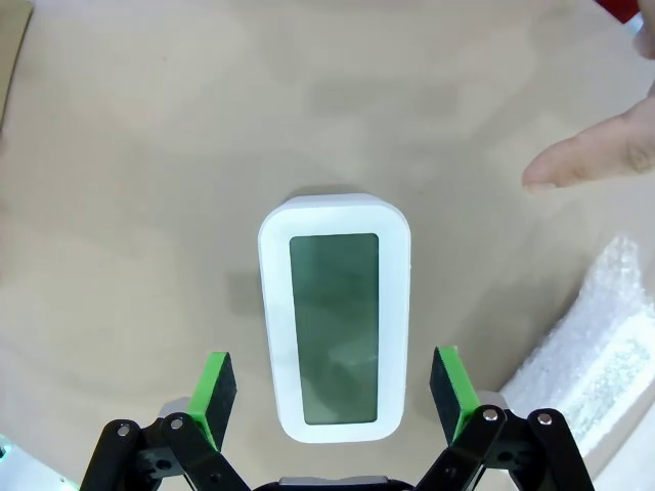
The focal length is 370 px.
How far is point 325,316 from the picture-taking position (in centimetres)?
17.8

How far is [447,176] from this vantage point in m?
0.203

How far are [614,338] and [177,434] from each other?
22.6 cm

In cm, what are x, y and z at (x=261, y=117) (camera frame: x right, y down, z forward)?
(-3.7, -7.6, 19.6)

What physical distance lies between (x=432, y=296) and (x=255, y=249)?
111 millimetres

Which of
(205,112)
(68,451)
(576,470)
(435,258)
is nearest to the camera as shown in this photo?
(576,470)

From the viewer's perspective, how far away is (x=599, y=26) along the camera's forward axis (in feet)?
0.554

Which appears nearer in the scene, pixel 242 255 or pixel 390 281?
pixel 390 281

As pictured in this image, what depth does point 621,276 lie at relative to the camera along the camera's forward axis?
6.95 inches

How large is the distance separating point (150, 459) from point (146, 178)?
16.9 centimetres

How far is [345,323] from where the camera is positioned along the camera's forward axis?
0.587ft

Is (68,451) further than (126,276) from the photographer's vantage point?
Yes

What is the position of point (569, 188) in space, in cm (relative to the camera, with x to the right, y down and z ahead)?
(15.4, -4.2, 20.2)

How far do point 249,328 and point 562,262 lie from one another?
0.692ft

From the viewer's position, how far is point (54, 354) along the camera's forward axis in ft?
0.800

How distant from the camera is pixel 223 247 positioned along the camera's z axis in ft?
0.710

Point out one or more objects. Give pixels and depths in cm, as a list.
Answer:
- bare clock [333,317]: 17.8 cm
- person [604,159]: 19.5 cm

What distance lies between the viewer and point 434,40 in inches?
7.13
